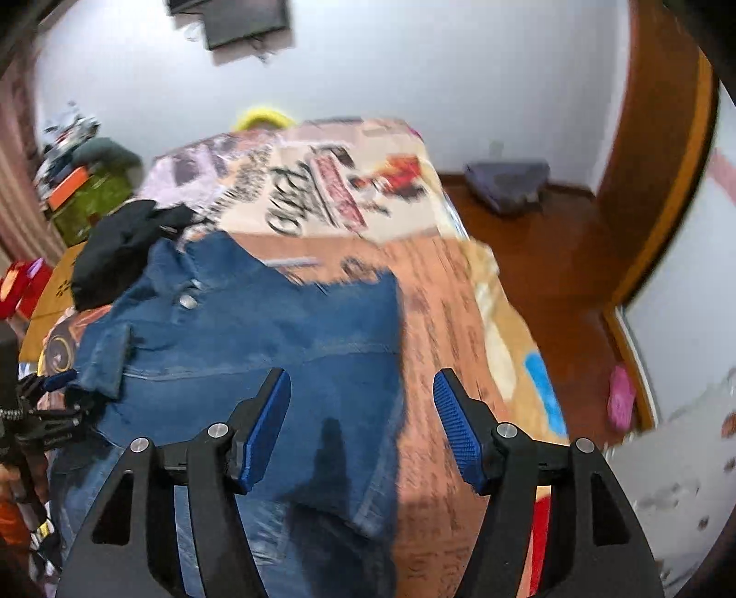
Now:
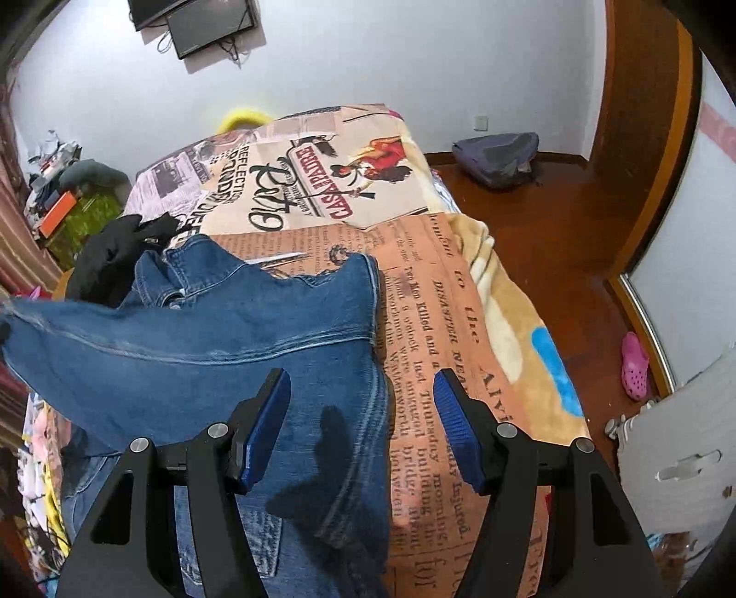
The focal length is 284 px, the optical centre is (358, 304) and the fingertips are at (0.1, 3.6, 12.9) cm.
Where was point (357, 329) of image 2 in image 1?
[373, 339]
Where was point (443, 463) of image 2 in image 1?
[439, 463]
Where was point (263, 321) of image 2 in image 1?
[278, 324]
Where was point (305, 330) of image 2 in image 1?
[320, 337]
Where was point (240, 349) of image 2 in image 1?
[255, 350]
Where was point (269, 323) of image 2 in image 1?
[284, 326]
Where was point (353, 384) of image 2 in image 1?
[365, 392]
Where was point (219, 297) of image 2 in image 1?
[234, 294]
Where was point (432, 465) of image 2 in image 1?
[429, 465]
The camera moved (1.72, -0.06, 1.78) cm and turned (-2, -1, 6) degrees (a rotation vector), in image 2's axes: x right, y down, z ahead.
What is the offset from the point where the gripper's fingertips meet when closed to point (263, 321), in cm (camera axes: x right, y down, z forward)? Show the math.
In image 1: (278, 324)
Lens distortion: too large to triangulate
Depth by eye ≈ 22.2 cm
Right of the camera ≈ -7.8 cm
Down from the camera ≈ 1.4 cm
From the fingertips = (right, down, depth) − fingertips = (-7.8, 1.4, 22.2) − (0.1, 3.6, 12.9) = (-7.9, -2.2, 9.3) cm
Would closing now pinch that exact spot? no
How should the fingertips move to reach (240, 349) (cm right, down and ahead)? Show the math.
In image 1: (255, 350)
Lens distortion: too large to triangulate
Depth by eye ≈ 19.7 cm
Right of the camera ≈ -8.8 cm
Down from the camera ≈ 3.4 cm
From the fingertips = (right, down, depth) − fingertips = (-8.8, 3.4, 19.7) − (0.1, 3.6, 12.9) = (-8.9, -0.2, 6.8) cm
Would closing now pinch that exact spot? no
